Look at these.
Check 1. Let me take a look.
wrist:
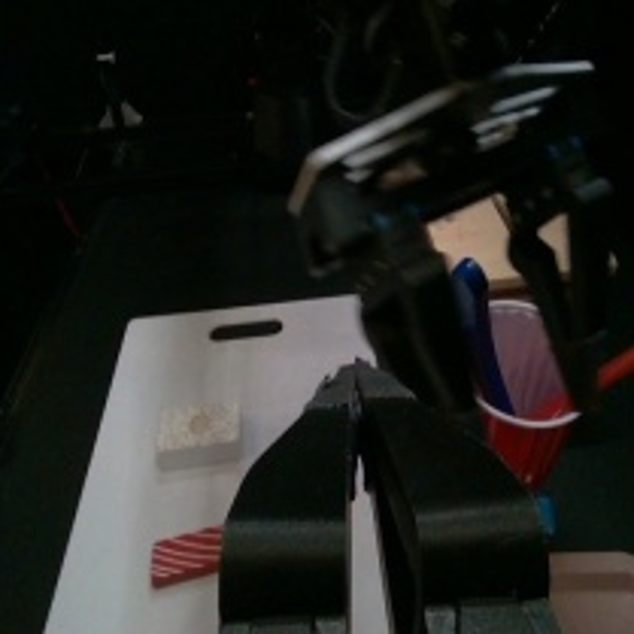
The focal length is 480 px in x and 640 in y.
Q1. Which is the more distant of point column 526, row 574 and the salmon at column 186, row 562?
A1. the salmon at column 186, row 562

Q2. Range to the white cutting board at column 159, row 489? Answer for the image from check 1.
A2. 414 mm

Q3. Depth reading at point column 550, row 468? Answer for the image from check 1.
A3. 359 mm

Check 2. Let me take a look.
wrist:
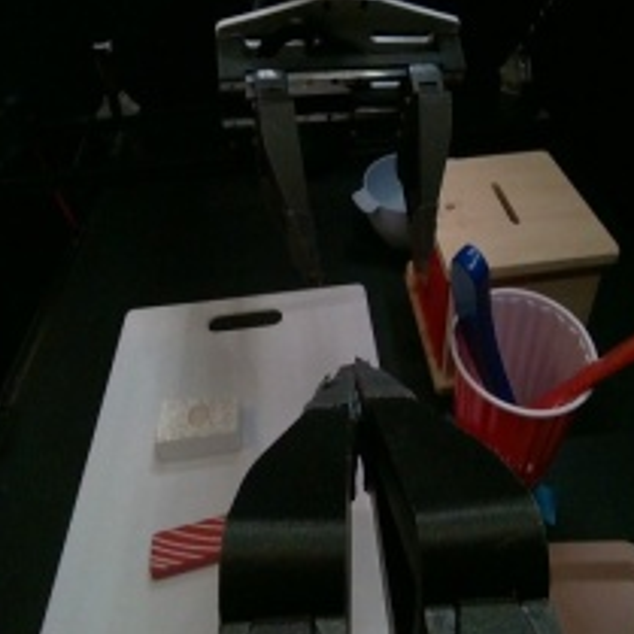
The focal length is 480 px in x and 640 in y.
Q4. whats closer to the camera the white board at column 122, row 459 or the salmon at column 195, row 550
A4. the salmon

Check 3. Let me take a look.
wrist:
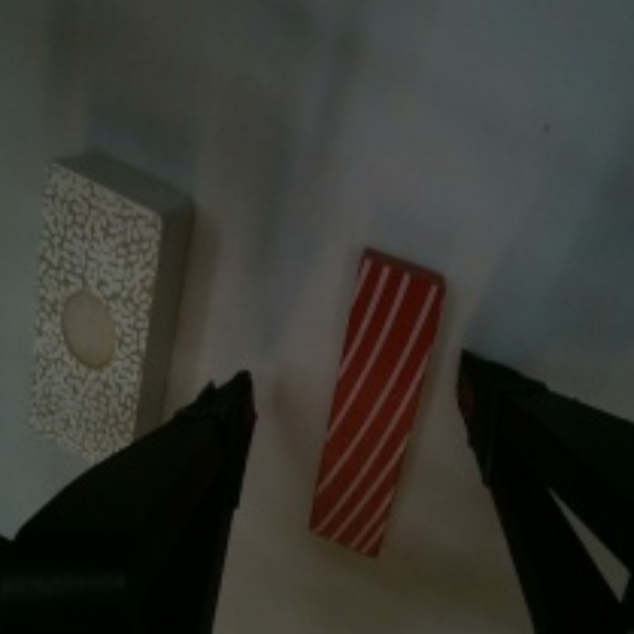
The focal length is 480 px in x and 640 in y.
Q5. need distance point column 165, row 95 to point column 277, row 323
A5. 70 mm

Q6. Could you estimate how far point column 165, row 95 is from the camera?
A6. 166 mm

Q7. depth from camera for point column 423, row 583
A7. 177 mm

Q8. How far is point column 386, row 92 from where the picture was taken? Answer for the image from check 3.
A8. 150 mm

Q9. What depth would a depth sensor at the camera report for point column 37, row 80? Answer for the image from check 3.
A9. 176 mm

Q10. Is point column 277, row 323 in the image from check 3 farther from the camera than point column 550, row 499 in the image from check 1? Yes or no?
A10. no

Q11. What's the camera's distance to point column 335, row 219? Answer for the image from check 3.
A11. 162 mm

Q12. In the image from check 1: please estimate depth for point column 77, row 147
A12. 752 mm

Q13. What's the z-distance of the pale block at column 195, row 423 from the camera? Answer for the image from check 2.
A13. 430 mm

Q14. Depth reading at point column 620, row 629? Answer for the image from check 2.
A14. 313 mm

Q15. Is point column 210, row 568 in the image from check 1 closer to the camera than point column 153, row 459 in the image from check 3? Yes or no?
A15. no

